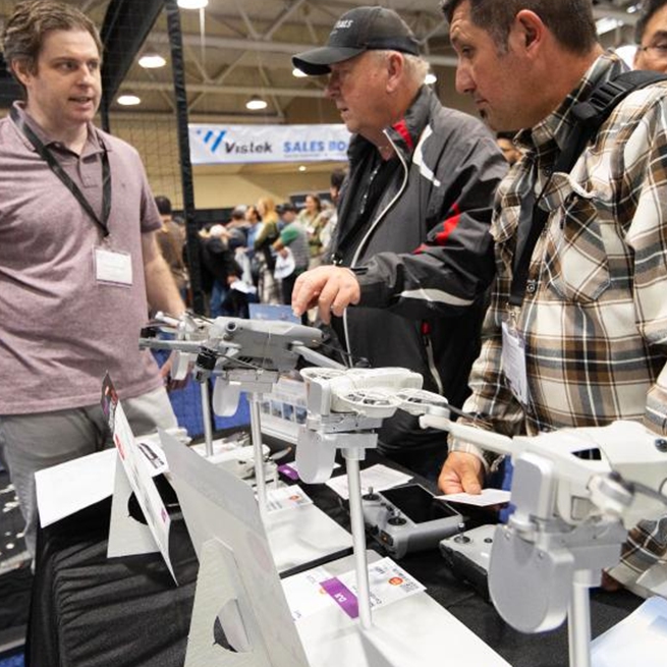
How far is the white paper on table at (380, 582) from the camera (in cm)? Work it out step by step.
Edge pixels: (336, 576), (425, 589)
Physical size: about 10.9 cm
Apparent size = sqrt((425 - 336)^2 + (589 - 576)^2) = 90 px
Focal length: about 610 px
Depth = focal length * physical size / apparent size = 610 * 10.9 / 90 = 73.9 cm
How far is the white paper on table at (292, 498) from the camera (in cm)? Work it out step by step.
Edge pixels: (266, 507), (309, 497)
Physical size: about 7.2 cm
Apparent size = sqrt((309 - 266)^2 + (507 - 497)^2) = 44 px
Depth = focal length * physical size / apparent size = 610 * 7.2 / 44 = 99.8 cm
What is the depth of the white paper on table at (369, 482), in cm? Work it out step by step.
Edge pixels: (325, 482), (412, 476)
Physical size: about 14.9 cm
Apparent size = sqrt((412 - 325)^2 + (482 - 476)^2) = 87 px
Depth = focal length * physical size / apparent size = 610 * 14.9 / 87 = 104.5 cm
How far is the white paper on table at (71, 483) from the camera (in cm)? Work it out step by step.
Edge pixels: (36, 501), (115, 475)
Physical size: about 15.5 cm
Apparent size = sqrt((115 - 36)^2 + (501 - 475)^2) = 83 px
Depth = focal length * physical size / apparent size = 610 * 15.5 / 83 = 113.9 cm
